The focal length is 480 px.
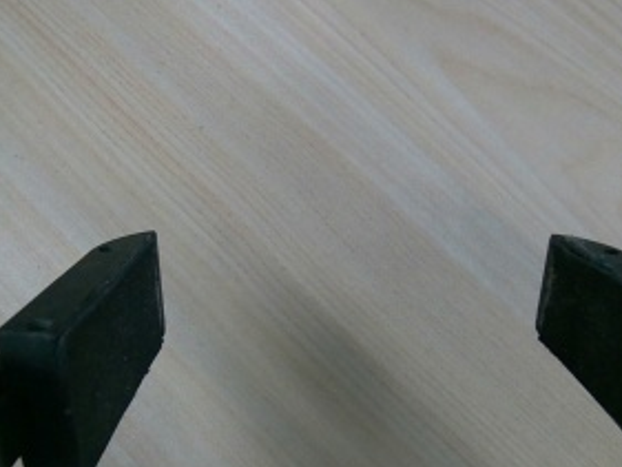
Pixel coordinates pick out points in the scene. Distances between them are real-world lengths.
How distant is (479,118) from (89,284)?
13.7 centimetres

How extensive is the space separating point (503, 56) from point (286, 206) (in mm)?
96

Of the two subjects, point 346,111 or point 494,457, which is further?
point 346,111

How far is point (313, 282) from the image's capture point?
0.491ft

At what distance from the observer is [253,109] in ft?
0.528

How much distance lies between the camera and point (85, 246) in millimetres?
148

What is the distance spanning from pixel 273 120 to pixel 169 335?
0.250ft

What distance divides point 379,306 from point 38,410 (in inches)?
3.99

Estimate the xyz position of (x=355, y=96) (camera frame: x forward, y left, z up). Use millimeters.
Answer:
(164, -15, 47)

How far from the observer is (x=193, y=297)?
0.147 m

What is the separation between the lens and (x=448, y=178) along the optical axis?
16.0 centimetres

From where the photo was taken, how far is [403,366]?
146 millimetres

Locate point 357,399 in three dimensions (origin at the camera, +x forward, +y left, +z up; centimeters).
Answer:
(14.3, -1.4, -4.9)

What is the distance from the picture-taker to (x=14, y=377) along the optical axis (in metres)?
0.066

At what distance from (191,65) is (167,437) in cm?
11.9

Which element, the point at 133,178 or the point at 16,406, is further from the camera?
the point at 133,178

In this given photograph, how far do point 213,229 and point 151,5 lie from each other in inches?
3.33

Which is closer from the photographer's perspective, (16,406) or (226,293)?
(16,406)

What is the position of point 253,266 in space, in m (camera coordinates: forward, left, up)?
(0.150, 0.018, -0.010)

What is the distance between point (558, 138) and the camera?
16.5 cm

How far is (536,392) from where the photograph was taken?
0.146 metres

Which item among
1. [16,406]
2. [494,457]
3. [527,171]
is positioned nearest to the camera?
[16,406]

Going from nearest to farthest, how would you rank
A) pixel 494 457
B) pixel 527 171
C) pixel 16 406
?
1. pixel 16 406
2. pixel 494 457
3. pixel 527 171
